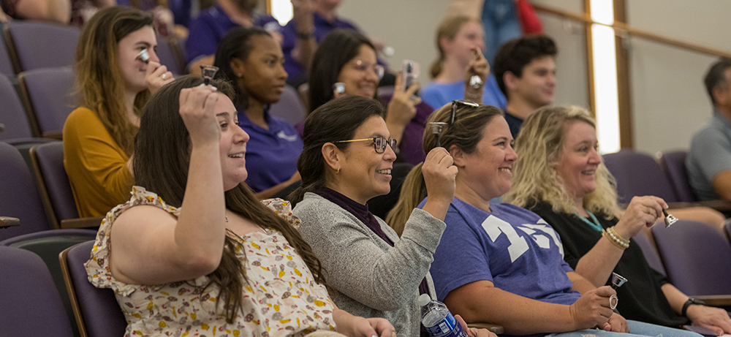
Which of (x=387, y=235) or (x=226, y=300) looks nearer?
(x=226, y=300)

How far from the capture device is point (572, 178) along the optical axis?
15.3 ft

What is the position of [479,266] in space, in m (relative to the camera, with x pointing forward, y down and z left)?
(3.55, 0.25, -0.29)

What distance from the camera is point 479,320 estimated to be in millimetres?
3523

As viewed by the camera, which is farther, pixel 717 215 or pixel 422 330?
pixel 717 215

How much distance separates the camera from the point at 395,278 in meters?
2.95

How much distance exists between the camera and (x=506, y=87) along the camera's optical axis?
6.27 metres

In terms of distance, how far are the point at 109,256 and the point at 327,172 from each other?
3.00 ft

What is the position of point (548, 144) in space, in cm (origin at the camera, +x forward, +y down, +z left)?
(478, -8, -63)

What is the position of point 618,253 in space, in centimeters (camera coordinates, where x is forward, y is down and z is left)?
(411, 25, -75)

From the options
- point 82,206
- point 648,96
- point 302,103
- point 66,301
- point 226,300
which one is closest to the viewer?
point 226,300

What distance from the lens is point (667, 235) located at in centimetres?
527

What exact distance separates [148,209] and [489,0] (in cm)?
813

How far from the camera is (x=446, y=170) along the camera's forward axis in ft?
10.3

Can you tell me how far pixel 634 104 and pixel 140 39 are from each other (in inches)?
231

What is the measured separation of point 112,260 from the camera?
8.60 feet

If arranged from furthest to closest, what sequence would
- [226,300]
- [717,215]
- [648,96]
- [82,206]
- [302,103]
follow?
[648,96] → [302,103] → [717,215] → [82,206] → [226,300]

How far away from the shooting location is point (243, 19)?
326 inches

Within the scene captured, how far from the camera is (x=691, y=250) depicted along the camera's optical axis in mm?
5293

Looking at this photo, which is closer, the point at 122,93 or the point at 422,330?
the point at 422,330

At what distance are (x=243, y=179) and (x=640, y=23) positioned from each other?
7360mm

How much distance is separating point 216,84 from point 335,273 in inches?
19.4

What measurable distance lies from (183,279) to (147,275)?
65mm
